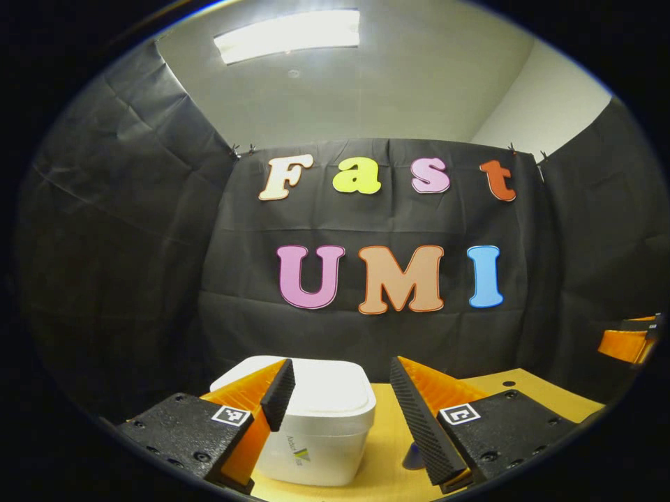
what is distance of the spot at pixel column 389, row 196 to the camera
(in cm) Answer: around 90.7 cm
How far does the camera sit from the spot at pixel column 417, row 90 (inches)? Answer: around 49.9 in
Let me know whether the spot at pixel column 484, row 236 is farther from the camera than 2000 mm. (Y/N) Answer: N
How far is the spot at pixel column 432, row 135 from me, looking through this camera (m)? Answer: around 1.806 m
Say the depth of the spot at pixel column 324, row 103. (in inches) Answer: around 60.2 in
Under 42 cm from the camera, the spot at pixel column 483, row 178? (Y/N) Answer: N
